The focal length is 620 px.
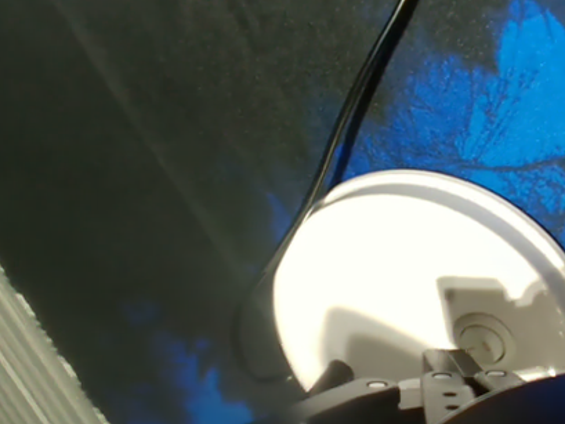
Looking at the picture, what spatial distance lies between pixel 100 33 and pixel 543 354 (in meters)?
0.252

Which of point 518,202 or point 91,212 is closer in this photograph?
point 518,202

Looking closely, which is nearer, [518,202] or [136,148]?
[518,202]

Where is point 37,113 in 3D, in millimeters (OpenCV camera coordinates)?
(-140, -56, 377)

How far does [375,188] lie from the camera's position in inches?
9.78

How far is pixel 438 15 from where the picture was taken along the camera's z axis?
0.219m

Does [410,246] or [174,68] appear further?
[174,68]

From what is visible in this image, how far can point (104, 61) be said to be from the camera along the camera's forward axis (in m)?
0.328

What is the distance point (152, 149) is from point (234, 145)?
55mm

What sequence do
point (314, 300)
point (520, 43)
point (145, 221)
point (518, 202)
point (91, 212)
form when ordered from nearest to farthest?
point (520, 43)
point (518, 202)
point (314, 300)
point (145, 221)
point (91, 212)

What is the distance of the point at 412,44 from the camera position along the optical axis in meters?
0.229

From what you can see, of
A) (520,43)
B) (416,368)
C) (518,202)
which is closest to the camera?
(520,43)

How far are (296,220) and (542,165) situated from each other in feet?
0.368

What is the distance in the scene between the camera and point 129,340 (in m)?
0.420

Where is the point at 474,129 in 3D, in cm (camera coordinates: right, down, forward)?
(7.1, -3.1, 22.7)

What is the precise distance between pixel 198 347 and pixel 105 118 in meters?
0.142

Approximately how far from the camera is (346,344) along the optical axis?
0.270 m

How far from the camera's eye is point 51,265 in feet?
1.434

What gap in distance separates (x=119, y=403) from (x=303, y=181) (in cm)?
26.5

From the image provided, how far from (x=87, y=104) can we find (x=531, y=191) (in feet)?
0.778

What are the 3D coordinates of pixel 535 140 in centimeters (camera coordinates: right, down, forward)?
(9.0, -2.6, 21.5)

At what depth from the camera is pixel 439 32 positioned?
0.724ft

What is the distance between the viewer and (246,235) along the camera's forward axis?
1.047 ft
